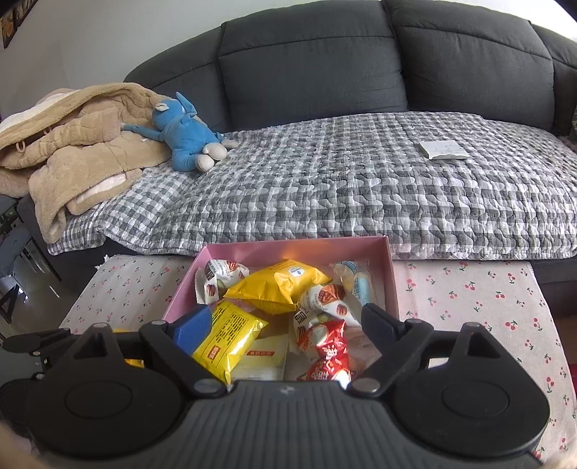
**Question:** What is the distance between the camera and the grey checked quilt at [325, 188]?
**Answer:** Depth: 39.4 centimetres.

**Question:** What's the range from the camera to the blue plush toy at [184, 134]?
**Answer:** 65.9 centimetres from the camera.

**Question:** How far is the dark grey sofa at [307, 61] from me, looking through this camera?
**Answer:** Around 66.5 centimetres.

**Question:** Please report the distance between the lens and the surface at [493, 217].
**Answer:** Looks like 28.7 centimetres.

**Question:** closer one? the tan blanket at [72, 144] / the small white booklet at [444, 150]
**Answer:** The small white booklet is closer.

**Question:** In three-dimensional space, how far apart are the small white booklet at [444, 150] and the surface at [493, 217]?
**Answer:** It's about 16.3 centimetres.

